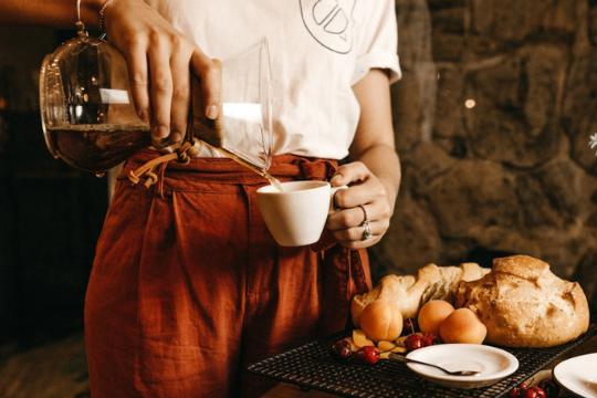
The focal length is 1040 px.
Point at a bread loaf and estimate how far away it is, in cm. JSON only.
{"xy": [417, 289], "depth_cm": 128.9}
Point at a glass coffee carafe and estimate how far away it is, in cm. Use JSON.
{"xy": [115, 122], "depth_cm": 94.9}
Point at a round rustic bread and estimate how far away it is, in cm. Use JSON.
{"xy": [525, 304], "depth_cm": 120.3}
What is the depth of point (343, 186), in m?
1.17
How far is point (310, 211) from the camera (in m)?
1.06
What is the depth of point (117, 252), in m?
1.20
